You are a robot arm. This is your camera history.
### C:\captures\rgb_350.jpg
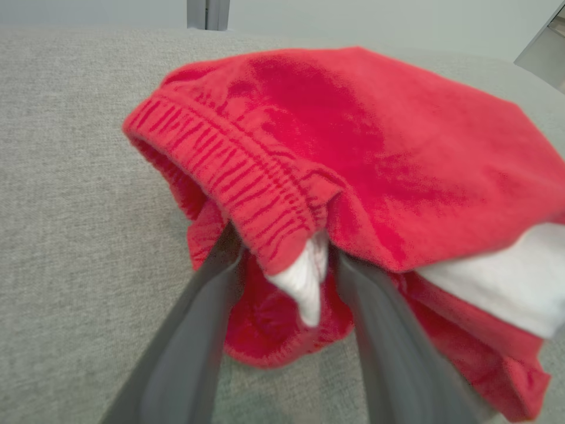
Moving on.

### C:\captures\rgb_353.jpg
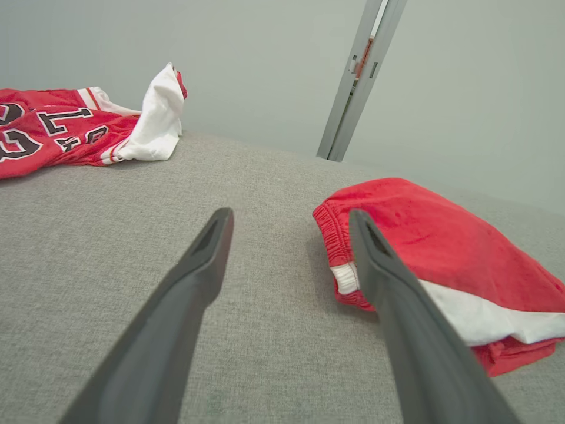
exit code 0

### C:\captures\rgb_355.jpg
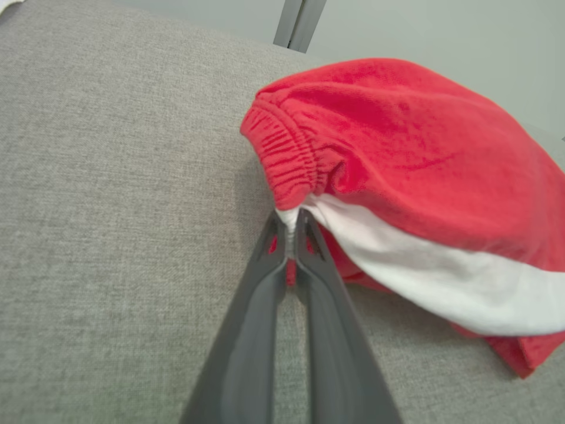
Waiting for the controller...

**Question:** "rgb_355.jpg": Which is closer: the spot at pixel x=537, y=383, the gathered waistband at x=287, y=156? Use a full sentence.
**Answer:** The nearer to the camera, of the spot at pixel x=537, y=383 and the gathered waistband at x=287, y=156, is the gathered waistband at x=287, y=156.

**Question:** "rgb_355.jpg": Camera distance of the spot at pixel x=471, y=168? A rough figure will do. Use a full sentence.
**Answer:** From where the picture was taken, the spot at pixel x=471, y=168 is about 106 mm away.

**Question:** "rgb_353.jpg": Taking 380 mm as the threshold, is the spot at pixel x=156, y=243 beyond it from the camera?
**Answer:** no

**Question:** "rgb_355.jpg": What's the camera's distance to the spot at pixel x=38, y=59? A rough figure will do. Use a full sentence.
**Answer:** From where the picture was taken, the spot at pixel x=38, y=59 is about 159 mm away.

